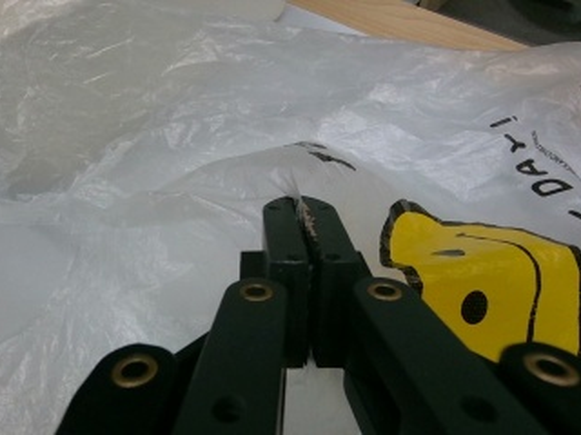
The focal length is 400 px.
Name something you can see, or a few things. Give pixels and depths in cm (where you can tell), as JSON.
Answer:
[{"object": "yellow smiley", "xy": [491, 272], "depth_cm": 11.2}, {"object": "bag", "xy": [282, 176]}]

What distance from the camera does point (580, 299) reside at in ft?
0.391

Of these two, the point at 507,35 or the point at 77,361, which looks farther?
the point at 507,35

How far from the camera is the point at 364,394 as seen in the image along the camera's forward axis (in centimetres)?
7.2

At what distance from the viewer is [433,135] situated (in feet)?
0.784

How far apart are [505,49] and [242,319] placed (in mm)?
355

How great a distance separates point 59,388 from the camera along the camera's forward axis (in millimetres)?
166

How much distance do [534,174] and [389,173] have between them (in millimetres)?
73

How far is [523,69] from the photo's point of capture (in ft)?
0.815

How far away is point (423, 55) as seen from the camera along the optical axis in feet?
0.852

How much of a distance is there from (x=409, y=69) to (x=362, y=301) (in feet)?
0.742

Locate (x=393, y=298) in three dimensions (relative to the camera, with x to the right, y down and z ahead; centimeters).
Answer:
(1.9, 1.5, 7.4)

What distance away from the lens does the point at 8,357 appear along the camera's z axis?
173mm

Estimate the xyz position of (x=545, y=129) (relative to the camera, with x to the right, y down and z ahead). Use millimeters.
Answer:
(141, -49, 230)

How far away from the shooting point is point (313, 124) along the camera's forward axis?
0.247 meters

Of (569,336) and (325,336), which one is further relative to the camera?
(569,336)

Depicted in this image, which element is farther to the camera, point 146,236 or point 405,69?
point 405,69

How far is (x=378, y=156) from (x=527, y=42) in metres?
1.263
